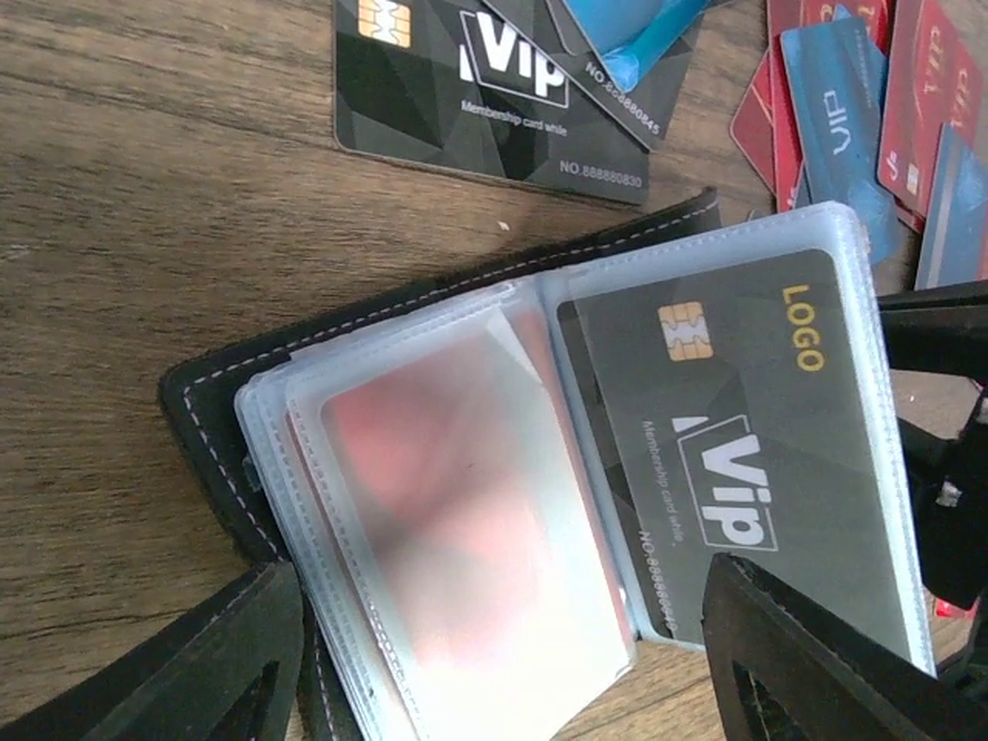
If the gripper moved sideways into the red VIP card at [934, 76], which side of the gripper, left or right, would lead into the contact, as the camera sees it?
right

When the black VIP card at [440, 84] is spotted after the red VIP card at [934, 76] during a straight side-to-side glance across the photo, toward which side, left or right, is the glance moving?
left

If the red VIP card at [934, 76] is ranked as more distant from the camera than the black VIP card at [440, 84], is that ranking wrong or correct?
correct

